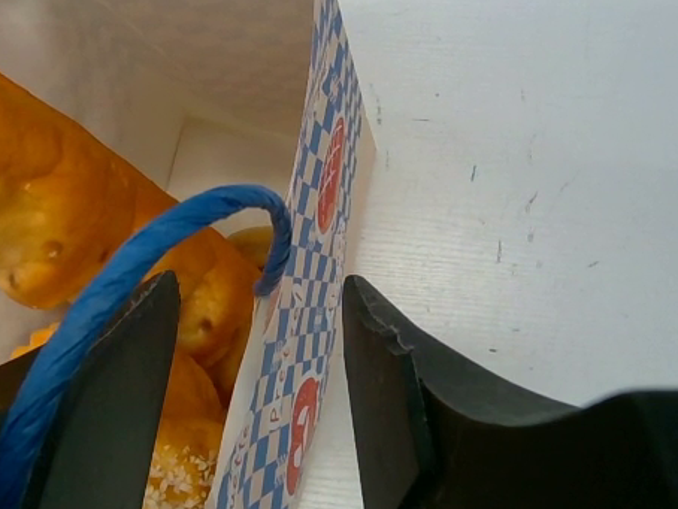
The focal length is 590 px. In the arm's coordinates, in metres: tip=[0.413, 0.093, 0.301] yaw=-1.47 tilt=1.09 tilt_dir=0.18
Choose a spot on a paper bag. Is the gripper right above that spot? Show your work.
Paper bag: pixel (203, 64)
Spot straight below the gripper: (289, 302)
Offset right in the image ≈ -0.044 m
Offset up in the image ≈ 0.108 m
Image right, in the arm's axes = (cos(yaw), sin(yaw)) = (cos(-1.47), sin(-1.47)) = (0.101, -0.995)
Image up, in the arm's axes = (-sin(yaw), cos(yaw)) = (0.995, 0.101)
Move = offset right * image right + offset up * image up = -0.044 * (0.101, -0.995) + 0.108 * (0.995, 0.101) = (0.103, 0.055) m
Target = tip + move = (0.413, 0.093) + (0.103, 0.055) = (0.516, 0.148) m
Distance to move = sqrt(0.103^2 + 0.055^2) = 0.117 m
Lined up (within 0.02 m)? 0.117 >= 0.02, so no
